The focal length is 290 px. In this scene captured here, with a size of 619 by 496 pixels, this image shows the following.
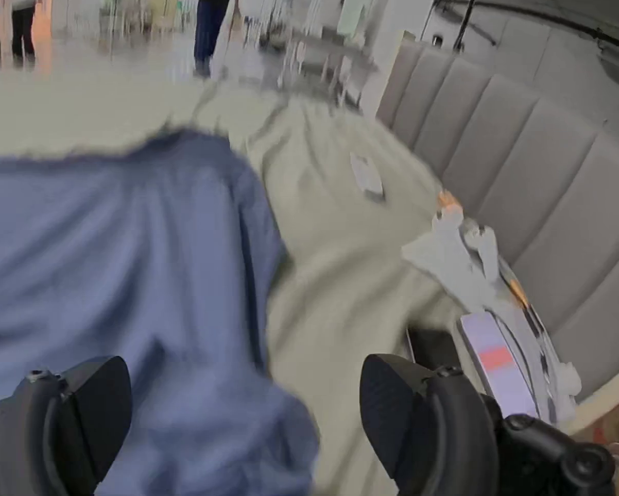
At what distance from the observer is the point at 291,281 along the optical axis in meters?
0.35

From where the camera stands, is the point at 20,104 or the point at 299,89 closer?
the point at 20,104

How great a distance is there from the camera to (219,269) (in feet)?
1.00

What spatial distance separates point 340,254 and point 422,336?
0.16 meters

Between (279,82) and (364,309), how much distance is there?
397.1 centimetres

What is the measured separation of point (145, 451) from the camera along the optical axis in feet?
0.53

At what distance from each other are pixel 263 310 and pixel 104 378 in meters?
0.23

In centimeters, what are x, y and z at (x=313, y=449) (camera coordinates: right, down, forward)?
(1.2, 17.0, 21.3)

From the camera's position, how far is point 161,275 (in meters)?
0.29

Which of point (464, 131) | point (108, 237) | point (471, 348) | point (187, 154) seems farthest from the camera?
point (464, 131)

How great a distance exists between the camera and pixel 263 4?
16.828ft

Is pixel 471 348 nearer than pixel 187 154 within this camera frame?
Yes

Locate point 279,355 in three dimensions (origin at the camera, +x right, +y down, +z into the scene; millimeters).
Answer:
(-26, 104, 272)

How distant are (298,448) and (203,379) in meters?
0.10

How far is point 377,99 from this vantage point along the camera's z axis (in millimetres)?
2926

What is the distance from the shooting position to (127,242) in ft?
0.99

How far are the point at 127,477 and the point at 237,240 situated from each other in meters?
0.27

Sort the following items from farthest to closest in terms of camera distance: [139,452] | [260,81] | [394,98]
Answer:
[260,81] → [394,98] → [139,452]

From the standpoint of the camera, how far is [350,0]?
3297mm

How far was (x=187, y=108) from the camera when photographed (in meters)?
0.66

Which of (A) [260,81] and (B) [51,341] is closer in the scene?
(B) [51,341]

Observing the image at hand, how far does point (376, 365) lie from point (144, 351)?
20.6cm

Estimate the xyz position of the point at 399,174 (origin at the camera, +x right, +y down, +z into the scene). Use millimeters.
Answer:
(230, -178, 704)
